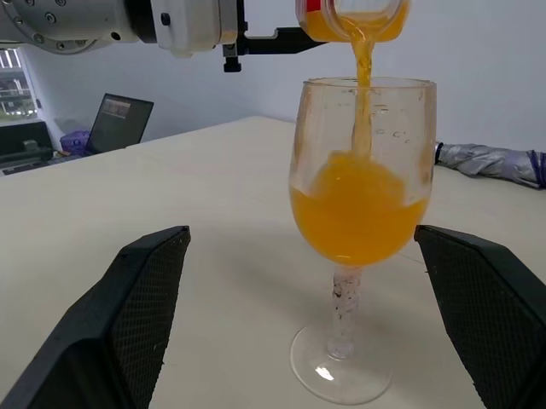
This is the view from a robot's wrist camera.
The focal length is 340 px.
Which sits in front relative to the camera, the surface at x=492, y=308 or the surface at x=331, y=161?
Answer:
surface at x=492, y=308
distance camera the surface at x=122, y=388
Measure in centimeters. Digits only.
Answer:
6.2
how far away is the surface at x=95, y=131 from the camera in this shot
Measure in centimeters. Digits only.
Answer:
99.5
